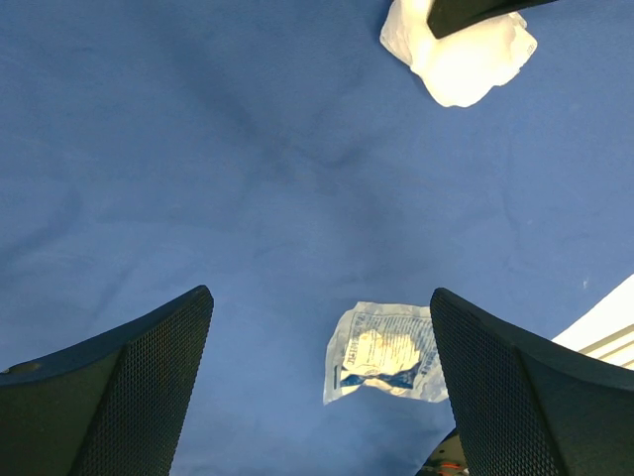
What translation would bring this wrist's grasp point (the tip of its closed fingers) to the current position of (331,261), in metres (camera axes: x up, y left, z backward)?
(0.005, -0.007, -0.139)

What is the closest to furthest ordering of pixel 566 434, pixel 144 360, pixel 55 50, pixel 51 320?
pixel 566 434
pixel 144 360
pixel 55 50
pixel 51 320

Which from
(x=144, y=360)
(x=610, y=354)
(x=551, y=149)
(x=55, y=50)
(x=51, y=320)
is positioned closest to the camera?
(x=144, y=360)

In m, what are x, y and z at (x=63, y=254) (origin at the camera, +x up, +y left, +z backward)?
(-0.009, 0.180, -0.265)

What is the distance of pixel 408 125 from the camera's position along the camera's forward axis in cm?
24.1

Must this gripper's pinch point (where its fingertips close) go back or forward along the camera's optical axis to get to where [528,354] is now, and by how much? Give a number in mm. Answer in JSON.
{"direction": "back", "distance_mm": 65}

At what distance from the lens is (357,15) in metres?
0.21

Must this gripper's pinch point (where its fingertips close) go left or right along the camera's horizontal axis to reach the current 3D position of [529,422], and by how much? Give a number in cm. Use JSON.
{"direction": "right", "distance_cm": 4.4}

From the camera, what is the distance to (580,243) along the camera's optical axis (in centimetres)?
30.1

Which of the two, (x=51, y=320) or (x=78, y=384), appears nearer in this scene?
(x=78, y=384)

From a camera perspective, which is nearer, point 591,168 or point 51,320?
point 591,168

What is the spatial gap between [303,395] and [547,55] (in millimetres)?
327

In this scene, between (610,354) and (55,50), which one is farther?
(610,354)

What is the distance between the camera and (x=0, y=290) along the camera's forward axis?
0.27 m

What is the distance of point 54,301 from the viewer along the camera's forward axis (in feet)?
0.93

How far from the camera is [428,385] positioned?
358 millimetres

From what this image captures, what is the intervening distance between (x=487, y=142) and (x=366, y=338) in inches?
7.00

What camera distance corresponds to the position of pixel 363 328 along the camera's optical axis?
0.32 metres

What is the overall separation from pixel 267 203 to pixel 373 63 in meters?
0.11

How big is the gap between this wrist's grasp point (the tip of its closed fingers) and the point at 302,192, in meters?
0.12

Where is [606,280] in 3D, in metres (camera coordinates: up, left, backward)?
(-0.033, -0.240, -0.323)

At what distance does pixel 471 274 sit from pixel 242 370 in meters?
0.21

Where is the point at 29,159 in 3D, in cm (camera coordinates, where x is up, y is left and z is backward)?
(4.9, 17.7, -23.0)

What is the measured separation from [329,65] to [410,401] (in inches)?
12.47

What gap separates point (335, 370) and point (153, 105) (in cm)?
24.5

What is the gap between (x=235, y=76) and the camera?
21.7 centimetres

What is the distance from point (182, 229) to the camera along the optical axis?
0.26 m
